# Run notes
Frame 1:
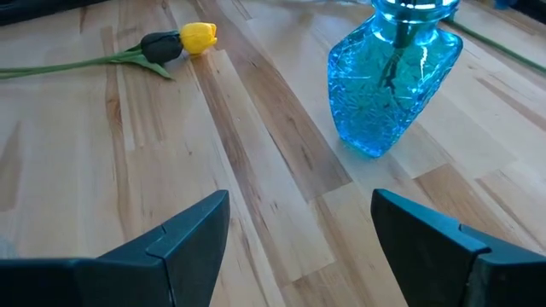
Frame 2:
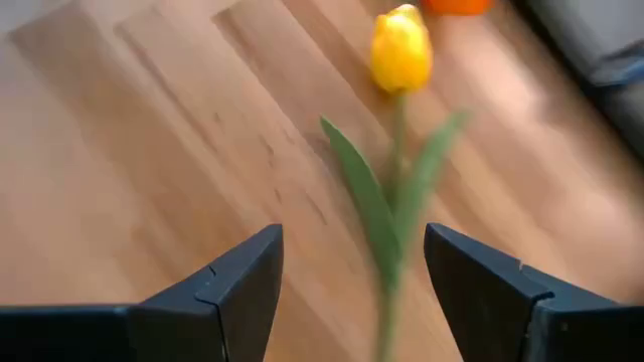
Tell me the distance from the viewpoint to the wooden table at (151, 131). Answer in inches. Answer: 6.9in
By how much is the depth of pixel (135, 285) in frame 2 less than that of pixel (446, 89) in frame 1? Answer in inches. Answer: 4.6in
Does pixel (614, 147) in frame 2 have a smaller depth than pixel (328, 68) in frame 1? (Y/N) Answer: N
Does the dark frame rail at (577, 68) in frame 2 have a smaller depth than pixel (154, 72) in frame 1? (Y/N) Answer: Y
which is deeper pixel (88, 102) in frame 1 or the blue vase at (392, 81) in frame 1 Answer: Pixel (88, 102) in frame 1
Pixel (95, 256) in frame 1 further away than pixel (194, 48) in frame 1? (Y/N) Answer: N
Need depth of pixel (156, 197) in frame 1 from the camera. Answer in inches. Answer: 9.1in
